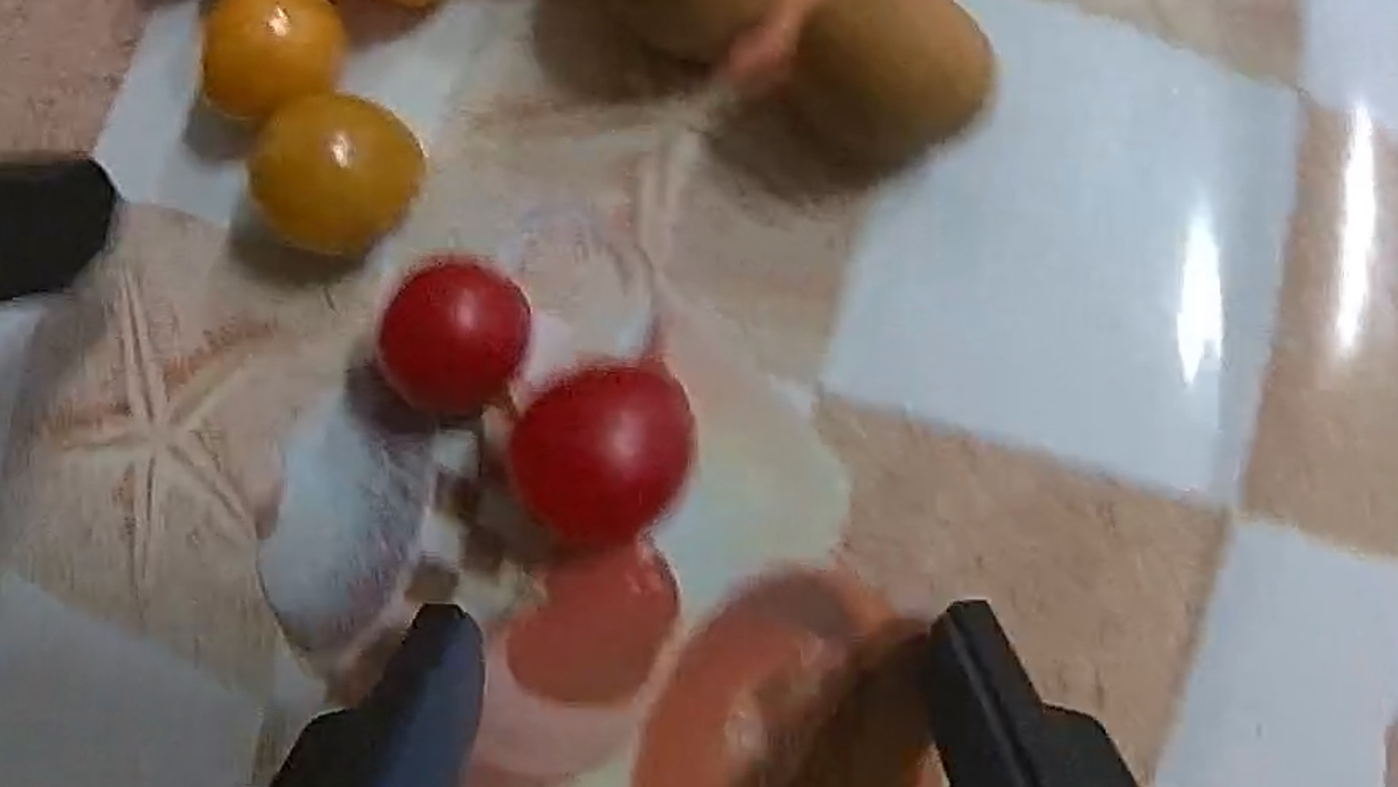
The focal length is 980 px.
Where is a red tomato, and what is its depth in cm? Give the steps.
Position in the image: (606, 447)
Edges: (536, 517), (673, 380)
Apparent size = √((673 − 536)² + (517 − 380)²) = 194 px
Physical size ≈ 2.3 cm
Depth = focal length × physical size ÷ apparent size = 980 × 2.3 ÷ 194 = 11.6 cm
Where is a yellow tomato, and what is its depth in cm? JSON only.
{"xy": [269, 31], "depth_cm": 12.1}
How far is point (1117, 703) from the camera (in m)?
0.123
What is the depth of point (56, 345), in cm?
13.7
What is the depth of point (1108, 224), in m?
0.130
